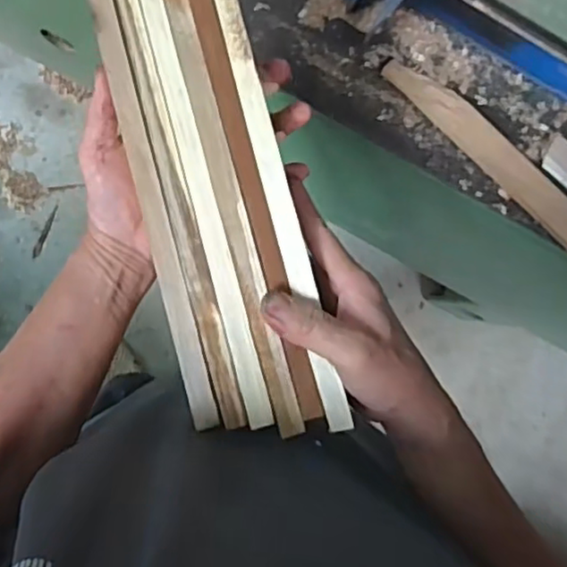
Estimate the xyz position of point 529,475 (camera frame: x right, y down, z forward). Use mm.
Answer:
(618, 478, 1718)

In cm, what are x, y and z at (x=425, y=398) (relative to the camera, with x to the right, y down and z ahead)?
(8.7, 7.0, 41.3)

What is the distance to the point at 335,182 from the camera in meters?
0.957

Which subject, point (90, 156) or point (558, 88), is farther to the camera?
point (558, 88)

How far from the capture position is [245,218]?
0.417m

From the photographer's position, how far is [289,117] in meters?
0.451

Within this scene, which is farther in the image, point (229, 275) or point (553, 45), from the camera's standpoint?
point (553, 45)

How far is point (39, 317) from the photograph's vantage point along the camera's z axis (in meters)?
0.449

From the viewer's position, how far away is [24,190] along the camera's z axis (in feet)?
4.566

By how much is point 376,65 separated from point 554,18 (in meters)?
0.209

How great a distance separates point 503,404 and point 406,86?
113.5 centimetres

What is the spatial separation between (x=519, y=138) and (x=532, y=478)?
1.227 m

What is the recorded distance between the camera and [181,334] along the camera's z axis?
41.4cm

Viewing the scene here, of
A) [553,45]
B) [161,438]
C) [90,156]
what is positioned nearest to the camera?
[161,438]

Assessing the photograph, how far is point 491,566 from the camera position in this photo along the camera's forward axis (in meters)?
0.418

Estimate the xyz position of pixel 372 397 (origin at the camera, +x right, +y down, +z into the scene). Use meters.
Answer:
(0.054, 0.069, 0.407)

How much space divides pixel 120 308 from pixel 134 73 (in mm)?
167

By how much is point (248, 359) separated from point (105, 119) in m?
0.188

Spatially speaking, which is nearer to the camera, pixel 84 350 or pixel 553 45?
pixel 84 350

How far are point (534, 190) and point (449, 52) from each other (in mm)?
183

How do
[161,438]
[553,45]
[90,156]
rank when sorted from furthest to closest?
1. [553,45]
2. [90,156]
3. [161,438]

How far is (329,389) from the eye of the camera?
41.3 cm

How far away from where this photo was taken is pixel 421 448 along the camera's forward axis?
42.8 cm
